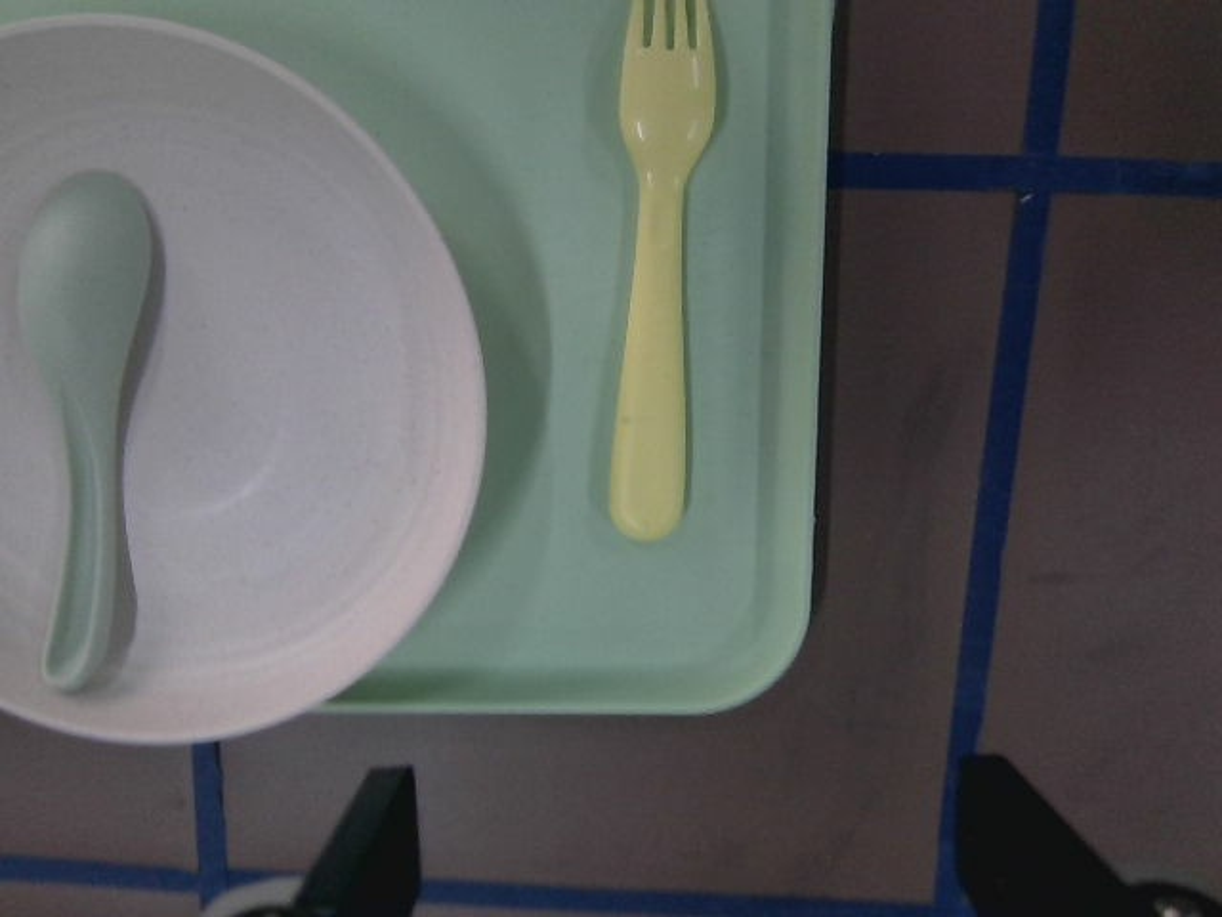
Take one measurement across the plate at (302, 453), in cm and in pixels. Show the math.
Physical size ≈ 18.4 cm
Opposite edges: (242, 46), (242, 732)
Size in pixels = 732 - 46 = 686 px
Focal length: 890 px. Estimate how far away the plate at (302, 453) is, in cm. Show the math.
Depth = focal length × physical size / size in pixels = 890 × 18.4 / 686 = 23.9 cm
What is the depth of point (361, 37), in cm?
24.1
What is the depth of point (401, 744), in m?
0.284
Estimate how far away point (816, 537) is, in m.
0.266
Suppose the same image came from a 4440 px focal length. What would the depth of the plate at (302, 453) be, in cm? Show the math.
Depth = focal length × physical size / size in pixels = 4440 × 18.4 / 686 = 119.1 cm
